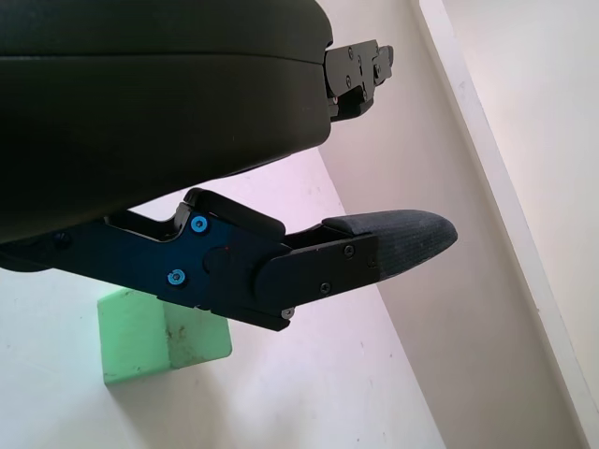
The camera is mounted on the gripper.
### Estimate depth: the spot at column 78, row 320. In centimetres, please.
18.1 cm

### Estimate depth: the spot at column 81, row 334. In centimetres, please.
18.0 cm

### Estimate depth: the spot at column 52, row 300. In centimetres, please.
17.6 cm

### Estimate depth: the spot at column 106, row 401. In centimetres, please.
17.8 cm

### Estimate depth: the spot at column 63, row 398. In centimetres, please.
16.3 cm

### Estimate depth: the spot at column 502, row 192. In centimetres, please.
40.6 cm

